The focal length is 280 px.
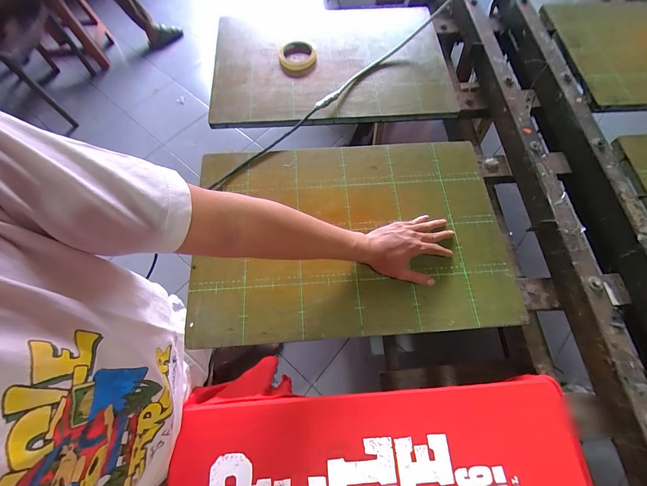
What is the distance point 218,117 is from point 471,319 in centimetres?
67.1

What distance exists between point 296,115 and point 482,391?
65.5 cm

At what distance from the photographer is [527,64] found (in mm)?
702

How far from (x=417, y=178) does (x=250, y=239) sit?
40.4cm

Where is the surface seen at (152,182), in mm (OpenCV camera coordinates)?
(-154, -54, 251)

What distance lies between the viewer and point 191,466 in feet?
1.312

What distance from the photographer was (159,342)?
335mm

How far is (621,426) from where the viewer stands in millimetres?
419

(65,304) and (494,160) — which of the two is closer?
(65,304)

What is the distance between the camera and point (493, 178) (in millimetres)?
621

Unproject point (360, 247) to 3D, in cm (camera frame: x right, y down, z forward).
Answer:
(6.1, 0.8, 45.8)

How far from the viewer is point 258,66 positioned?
71.3 cm

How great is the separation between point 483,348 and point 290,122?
114.9 centimetres

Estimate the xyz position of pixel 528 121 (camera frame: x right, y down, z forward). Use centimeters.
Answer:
(43.6, -25.7, 58.9)

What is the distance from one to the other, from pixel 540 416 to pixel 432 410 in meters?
0.165

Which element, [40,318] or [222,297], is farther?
[222,297]

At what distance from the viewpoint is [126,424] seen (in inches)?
11.03

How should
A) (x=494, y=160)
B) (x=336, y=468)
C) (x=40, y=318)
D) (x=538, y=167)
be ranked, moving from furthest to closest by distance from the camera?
1. (x=494, y=160)
2. (x=538, y=167)
3. (x=336, y=468)
4. (x=40, y=318)

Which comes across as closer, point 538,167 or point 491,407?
point 491,407

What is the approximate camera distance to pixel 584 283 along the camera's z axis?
1.537 feet

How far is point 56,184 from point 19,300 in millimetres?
78

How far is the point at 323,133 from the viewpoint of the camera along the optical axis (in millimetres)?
745

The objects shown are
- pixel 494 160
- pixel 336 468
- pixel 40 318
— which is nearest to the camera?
pixel 40 318
